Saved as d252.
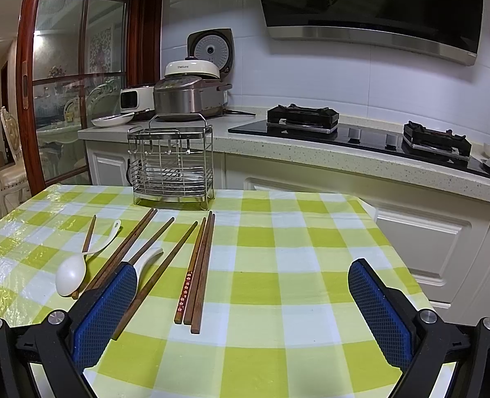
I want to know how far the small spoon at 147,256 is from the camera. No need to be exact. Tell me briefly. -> Estimated at 32 cm.
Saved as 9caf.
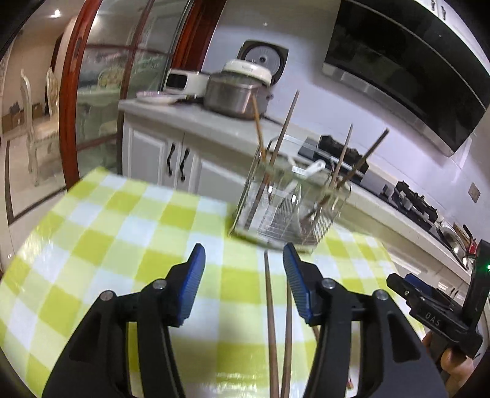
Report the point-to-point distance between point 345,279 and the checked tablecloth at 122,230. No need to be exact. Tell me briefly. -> I get 40 cm.
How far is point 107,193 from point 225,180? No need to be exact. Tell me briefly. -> About 37 cm, straight-line.
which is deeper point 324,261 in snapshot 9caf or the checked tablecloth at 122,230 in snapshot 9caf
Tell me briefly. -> Point 324,261 in snapshot 9caf, I'd say.
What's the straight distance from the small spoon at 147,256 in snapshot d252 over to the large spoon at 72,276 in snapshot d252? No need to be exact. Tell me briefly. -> Best guess: 11 cm.
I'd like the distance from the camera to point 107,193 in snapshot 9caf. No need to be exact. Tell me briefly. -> About 30 cm.
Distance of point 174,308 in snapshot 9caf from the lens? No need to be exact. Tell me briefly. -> Looks like 7 cm.
